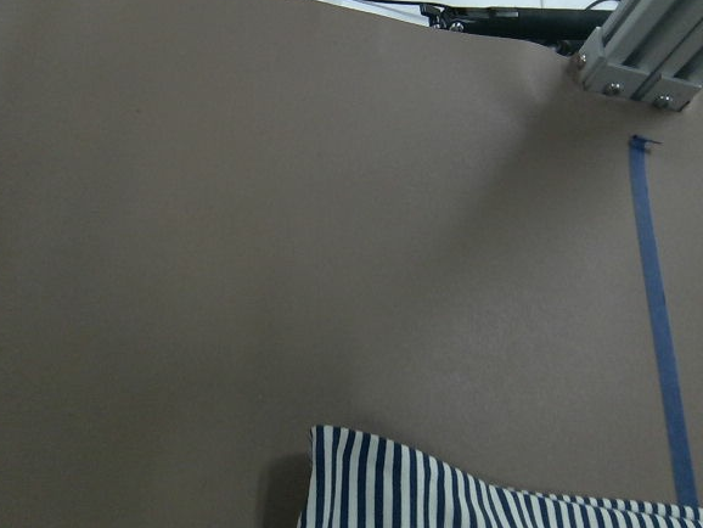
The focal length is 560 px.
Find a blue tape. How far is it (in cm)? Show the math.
Location: (650, 260)
Edges: (642, 138), (682, 503)
Apparent size = √((682 - 642)² + (503 - 138)²) = 367 px
Physical size ≈ 21.4 cm
Distance = focal length × physical size / apparent size = 560 × 21.4 / 367 = 32.7 cm
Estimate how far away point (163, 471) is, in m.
0.242
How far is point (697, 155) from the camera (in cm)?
36.0
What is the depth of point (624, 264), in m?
0.318
